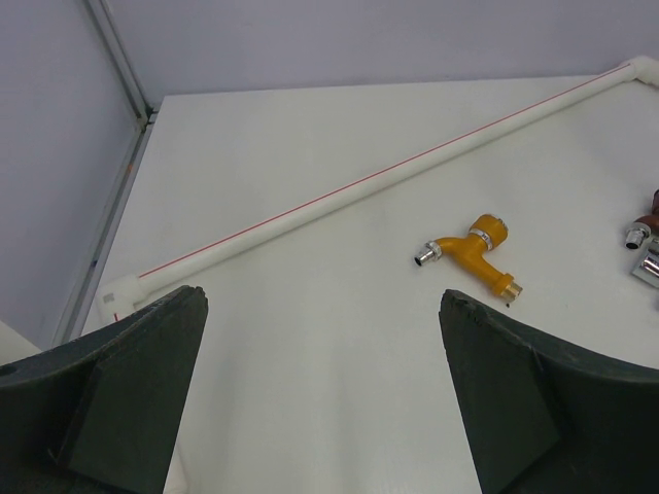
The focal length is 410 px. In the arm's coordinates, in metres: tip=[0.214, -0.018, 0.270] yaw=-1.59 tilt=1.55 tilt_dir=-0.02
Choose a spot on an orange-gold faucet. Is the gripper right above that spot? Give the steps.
Orange-gold faucet: pixel (472, 252)
Spot straight below the gripper: (334, 452)
Gap right in the picture ≈ 0.156 m
Gap up in the picture ≈ 0.195 m
Picture right, in the arm's axes = (cos(yaw), sin(yaw)) = (cos(-1.59), sin(-1.59)) = (-0.019, -1.000)
Picture up, in the arm's axes = (-sin(yaw), cos(yaw)) = (1.000, -0.019)
Move = gap right × picture right + gap up × picture up = 0.156 × (-0.019, -1.000) + 0.195 × (1.000, -0.019) = (0.192, -0.160) m
Goal = tip + move = (0.214, -0.018) + (0.192, -0.160) = (0.406, -0.178) m
Length of the move = √(0.192² + (-0.160)²) = 0.250 m
Lined up (within 0.02 m)? 0.250 ≥ 0.02, so no
